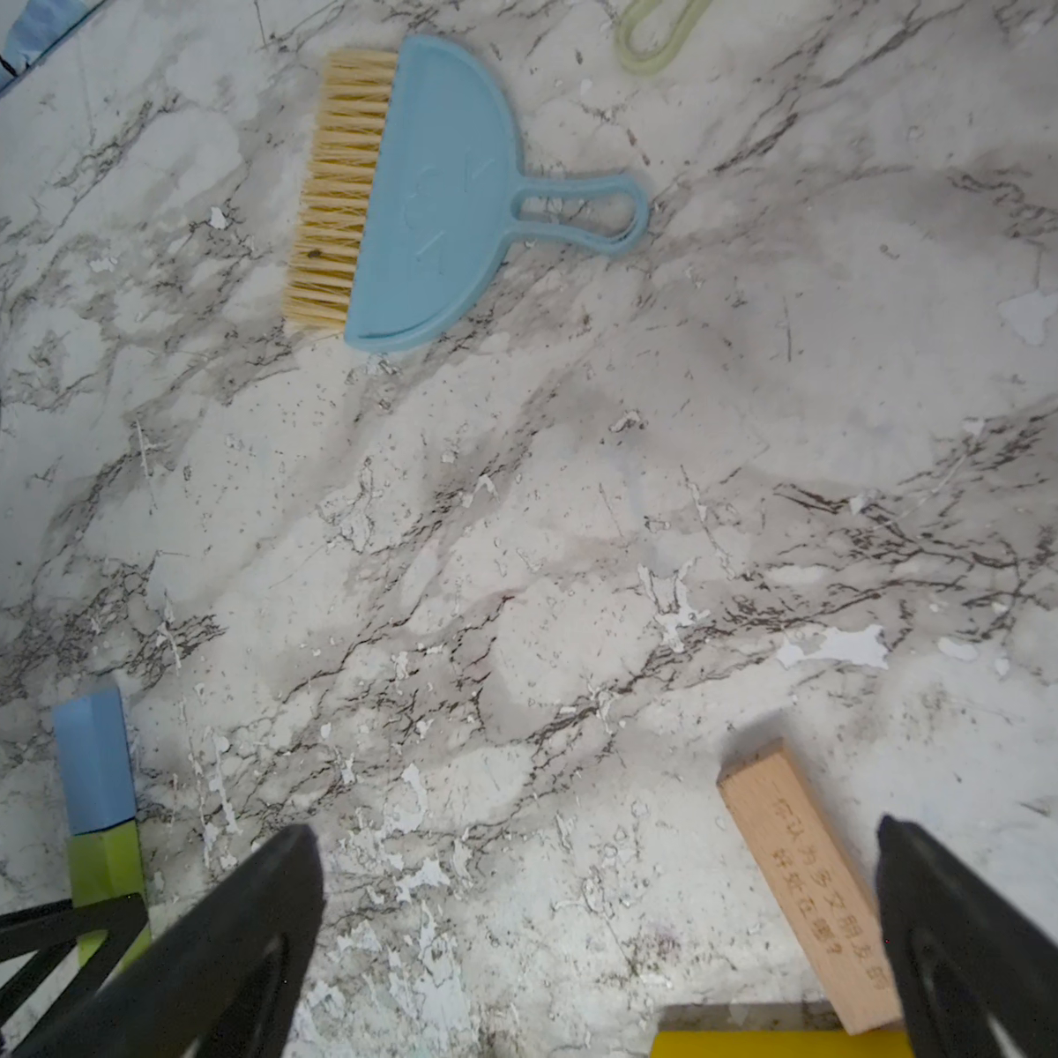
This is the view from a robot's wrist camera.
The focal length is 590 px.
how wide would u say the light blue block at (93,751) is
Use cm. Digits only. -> 3.3
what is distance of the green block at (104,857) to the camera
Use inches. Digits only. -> 11.0
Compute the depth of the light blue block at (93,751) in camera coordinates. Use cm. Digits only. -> 28.5
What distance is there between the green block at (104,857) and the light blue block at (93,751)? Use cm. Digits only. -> 4.6
